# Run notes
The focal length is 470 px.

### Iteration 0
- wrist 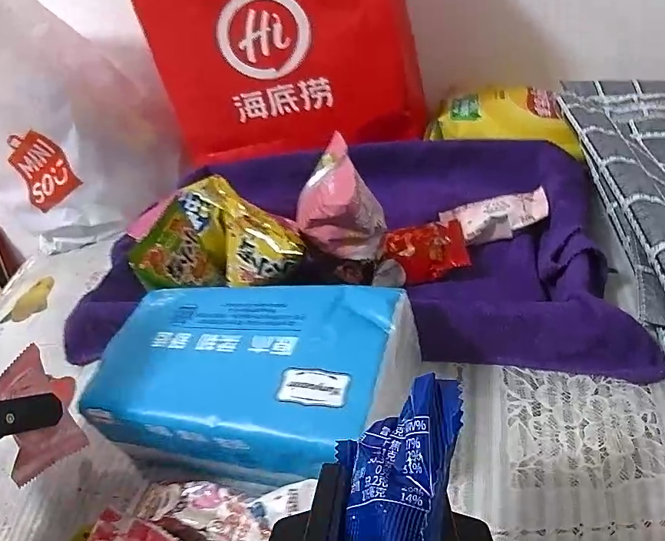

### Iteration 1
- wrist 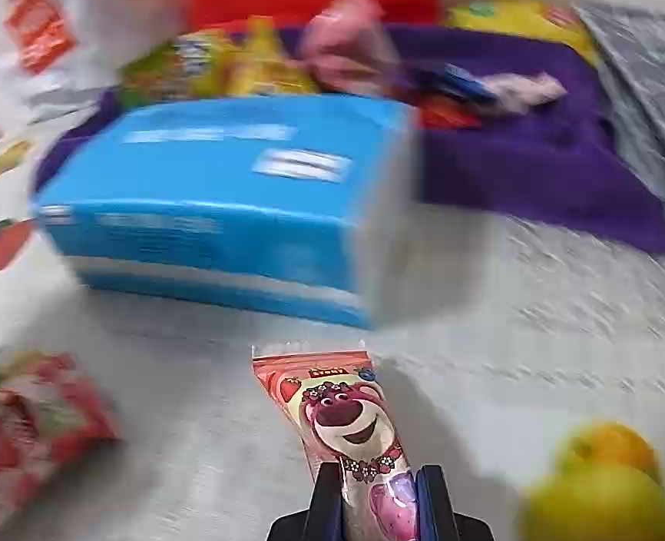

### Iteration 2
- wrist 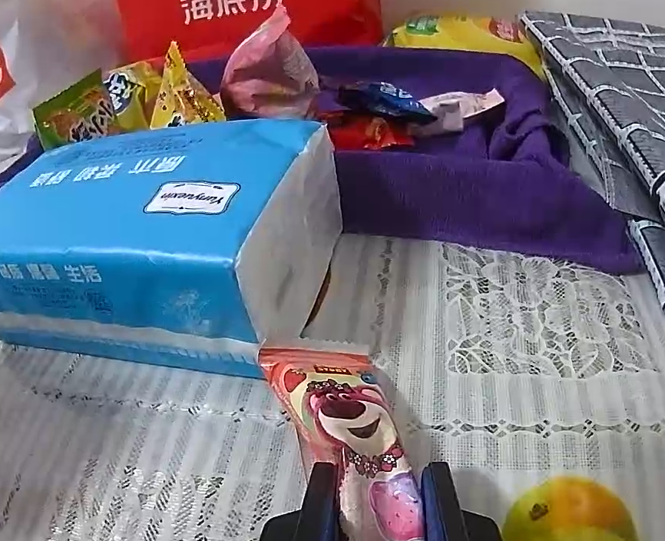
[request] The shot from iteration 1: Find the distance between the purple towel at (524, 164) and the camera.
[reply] The purple towel at (524, 164) sits about 19.7 cm away.
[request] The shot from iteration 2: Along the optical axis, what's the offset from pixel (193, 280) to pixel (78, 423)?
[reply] by 2.6 cm
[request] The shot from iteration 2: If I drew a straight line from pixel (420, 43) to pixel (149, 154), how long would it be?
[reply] Straight line: 27.3 cm.
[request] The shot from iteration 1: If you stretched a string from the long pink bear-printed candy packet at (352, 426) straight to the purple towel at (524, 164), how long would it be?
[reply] 14.5 cm or so.
